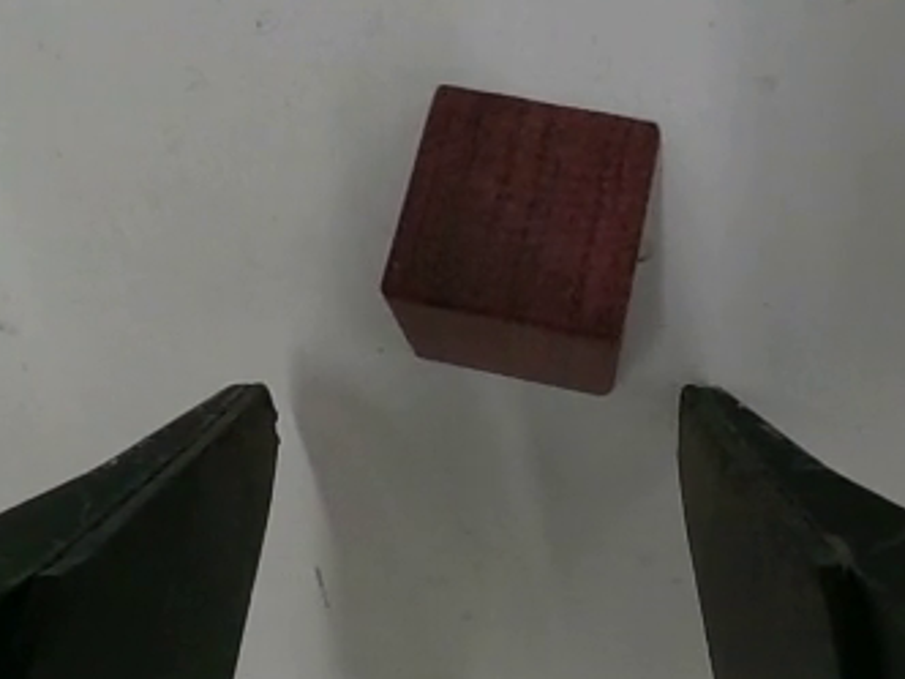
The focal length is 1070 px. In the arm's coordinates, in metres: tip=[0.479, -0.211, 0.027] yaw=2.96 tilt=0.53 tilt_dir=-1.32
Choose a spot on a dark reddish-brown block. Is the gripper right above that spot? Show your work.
Dark reddish-brown block: at (516, 246)
Where the gripper would land: (482, 386)
Offset right in the image ≈ 0.008 m
Offset up in the image ≈ 0.028 m
Image right, in the arm's axes = (cos(yaw), sin(yaw)) = (cos(2.96), sin(2.96)) = (-0.984, 0.181)
Image up, in the arm's axes = (-sin(yaw), cos(yaw)) = (-0.181, -0.984)
Move = offset right × image right + offset up × image up = 0.008 × (-0.984, 0.181) + 0.028 × (-0.181, -0.984) = (-0.013, -0.026) m
New position = tip + move = (0.479, -0.211) + (-0.013, -0.026) = (0.466, -0.237) m
Distance to move = √((-0.013)² + (-0.026)²) = 0.029 m
Lined up (within 0.02 m)? 0.029 ≥ 0.02, so no
